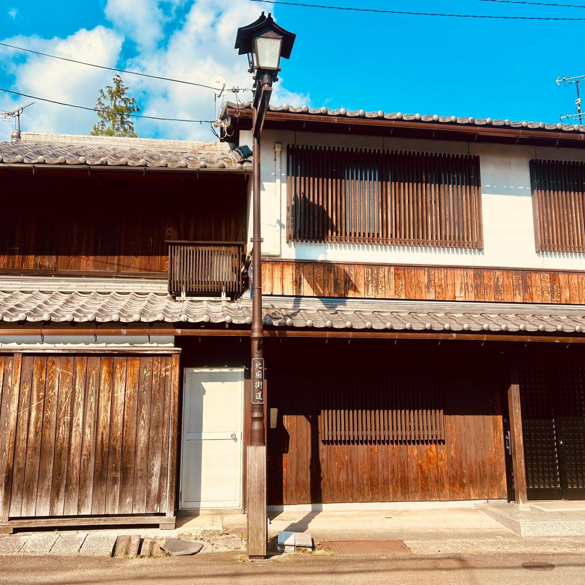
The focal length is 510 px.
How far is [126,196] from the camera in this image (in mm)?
10031

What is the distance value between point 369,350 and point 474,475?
2.92 metres

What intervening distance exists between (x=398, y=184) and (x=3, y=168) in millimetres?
7150

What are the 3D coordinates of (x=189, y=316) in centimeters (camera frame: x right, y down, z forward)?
(-152, 36, 755)

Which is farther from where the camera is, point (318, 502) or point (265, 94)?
point (318, 502)

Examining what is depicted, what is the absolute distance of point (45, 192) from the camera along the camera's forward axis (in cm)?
986

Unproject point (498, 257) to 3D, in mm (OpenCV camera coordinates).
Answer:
(3992, -684, 9891)

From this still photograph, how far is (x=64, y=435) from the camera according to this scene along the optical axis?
24.5 ft

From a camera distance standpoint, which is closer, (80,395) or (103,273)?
(80,395)

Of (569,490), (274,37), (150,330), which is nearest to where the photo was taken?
(274,37)

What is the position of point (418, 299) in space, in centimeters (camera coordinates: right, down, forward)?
(235, 13, 953)

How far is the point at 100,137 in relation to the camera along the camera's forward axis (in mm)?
12906

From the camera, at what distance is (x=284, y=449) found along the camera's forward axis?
8.79 meters

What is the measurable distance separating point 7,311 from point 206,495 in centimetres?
425

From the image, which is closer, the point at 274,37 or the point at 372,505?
the point at 274,37

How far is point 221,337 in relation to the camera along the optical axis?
777 cm

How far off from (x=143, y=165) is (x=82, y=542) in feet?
19.8

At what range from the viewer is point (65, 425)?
750cm

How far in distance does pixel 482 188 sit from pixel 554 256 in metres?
1.96

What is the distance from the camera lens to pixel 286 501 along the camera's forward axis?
28.3 feet

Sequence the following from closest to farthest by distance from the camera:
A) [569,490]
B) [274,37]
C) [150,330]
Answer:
[274,37]
[150,330]
[569,490]

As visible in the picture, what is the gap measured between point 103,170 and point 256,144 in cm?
338

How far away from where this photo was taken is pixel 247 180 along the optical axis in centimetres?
980
